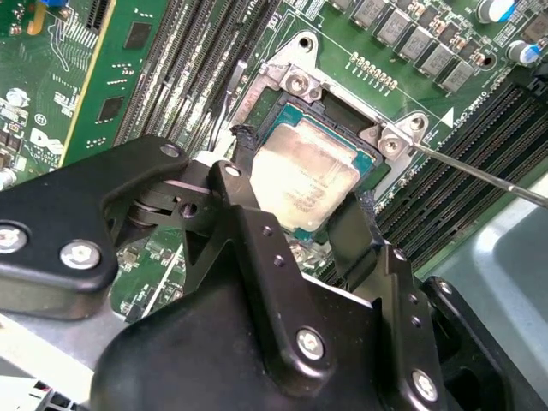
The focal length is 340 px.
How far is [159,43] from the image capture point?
4.97 inches

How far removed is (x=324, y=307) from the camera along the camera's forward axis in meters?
0.08

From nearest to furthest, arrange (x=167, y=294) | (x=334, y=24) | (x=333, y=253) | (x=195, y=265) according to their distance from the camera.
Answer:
(x=195, y=265), (x=334, y=24), (x=333, y=253), (x=167, y=294)

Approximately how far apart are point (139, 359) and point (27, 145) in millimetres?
150

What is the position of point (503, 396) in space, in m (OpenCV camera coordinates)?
(0.056, 0.047, 0.081)

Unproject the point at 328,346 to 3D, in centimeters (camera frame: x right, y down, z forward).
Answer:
(1.0, 2.7, 6.4)

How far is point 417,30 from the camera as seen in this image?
117 mm

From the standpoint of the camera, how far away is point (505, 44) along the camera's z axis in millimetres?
123

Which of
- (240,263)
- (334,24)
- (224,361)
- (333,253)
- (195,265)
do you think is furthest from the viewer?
(333,253)

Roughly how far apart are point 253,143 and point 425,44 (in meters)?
0.07

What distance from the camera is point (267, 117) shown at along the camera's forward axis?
0.14 metres

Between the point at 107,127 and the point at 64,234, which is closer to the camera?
the point at 64,234

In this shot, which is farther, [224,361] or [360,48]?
[360,48]

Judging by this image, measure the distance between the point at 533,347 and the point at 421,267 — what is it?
0.198 feet

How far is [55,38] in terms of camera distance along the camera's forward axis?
0.13m

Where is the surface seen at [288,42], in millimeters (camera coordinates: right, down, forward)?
(6, -60, 127)

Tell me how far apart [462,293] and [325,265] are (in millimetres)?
66

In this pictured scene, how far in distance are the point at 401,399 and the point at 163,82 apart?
0.427ft

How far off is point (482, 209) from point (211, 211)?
12.8cm

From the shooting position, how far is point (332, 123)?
14.0 cm

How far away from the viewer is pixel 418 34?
11.8 centimetres

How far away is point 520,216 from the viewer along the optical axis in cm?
15.4

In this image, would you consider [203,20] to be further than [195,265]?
Yes
